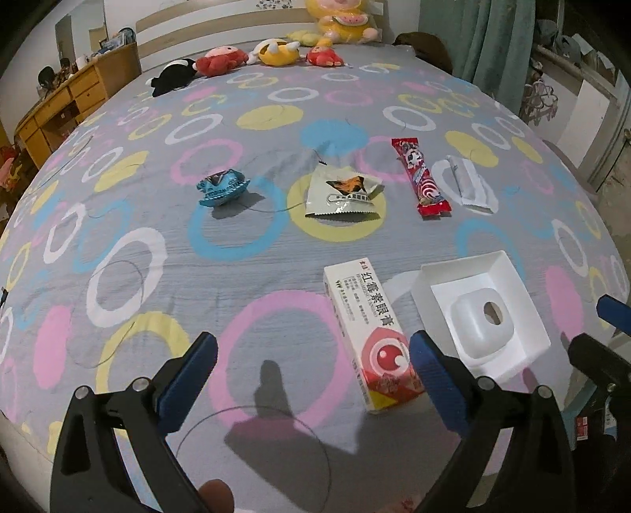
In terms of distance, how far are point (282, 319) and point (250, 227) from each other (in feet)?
0.303

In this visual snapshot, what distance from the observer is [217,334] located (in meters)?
0.160

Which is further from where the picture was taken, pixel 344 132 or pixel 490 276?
pixel 344 132

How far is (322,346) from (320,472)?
8.8cm

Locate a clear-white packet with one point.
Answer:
(465,184)

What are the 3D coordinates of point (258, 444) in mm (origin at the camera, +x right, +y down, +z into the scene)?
(-34, 113, 119)

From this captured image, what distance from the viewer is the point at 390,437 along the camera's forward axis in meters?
0.121

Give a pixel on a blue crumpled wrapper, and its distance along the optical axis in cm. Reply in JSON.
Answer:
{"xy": [222, 186], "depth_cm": 21.1}

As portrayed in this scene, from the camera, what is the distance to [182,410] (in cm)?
6.8

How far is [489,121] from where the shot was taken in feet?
1.385

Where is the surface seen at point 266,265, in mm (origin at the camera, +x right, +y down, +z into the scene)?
(-37, 0, 192)

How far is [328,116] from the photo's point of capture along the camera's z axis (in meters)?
0.345

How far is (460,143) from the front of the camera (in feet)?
1.072

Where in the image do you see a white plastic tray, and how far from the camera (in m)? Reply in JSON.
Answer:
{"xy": [483, 312], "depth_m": 0.139}

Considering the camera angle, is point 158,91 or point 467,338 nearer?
point 467,338

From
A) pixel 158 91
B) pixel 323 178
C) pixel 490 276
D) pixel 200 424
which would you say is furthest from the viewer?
pixel 158 91

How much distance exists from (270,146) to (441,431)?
0.348 m

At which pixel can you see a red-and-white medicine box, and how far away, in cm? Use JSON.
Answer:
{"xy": [373, 336], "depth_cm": 13.6}

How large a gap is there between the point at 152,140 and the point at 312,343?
44.7 centimetres

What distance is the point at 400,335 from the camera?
135 millimetres

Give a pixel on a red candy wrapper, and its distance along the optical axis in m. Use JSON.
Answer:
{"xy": [422, 176], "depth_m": 0.230}

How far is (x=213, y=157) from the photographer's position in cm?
27.9

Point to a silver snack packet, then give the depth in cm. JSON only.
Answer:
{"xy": [343, 191], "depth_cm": 21.7}
